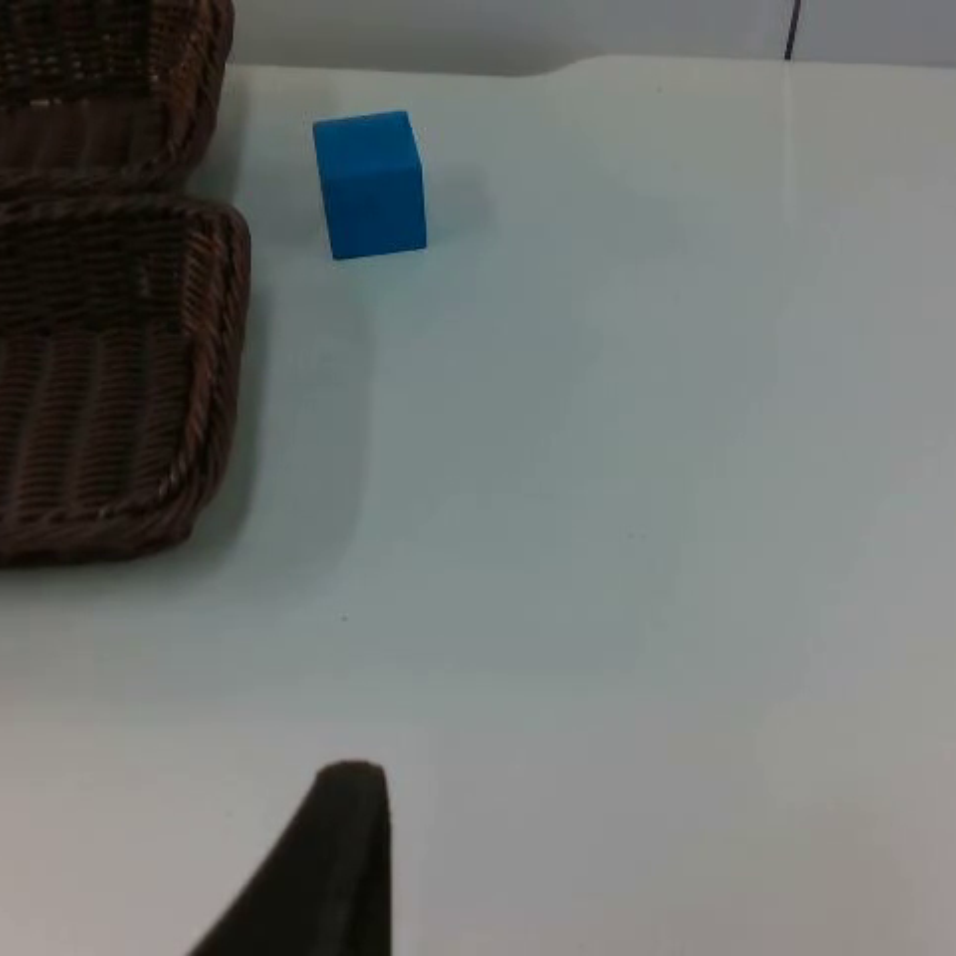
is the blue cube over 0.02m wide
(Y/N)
Y
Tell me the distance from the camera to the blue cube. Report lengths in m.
0.584m
